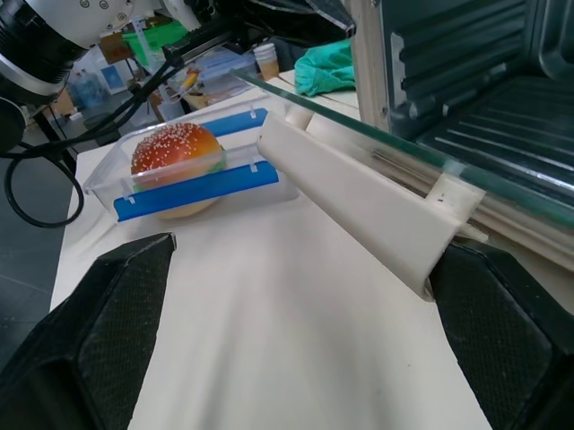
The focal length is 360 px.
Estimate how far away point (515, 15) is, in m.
0.300
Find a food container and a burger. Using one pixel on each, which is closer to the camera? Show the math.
Food container: at (236, 123), depth ≈ 42.6 cm
Burger: at (180, 142), depth ≈ 33.2 cm
Compare the depths: 33.2 < 42.6
Closer to the camera: burger
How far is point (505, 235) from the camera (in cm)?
20.7
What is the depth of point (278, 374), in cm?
19.1
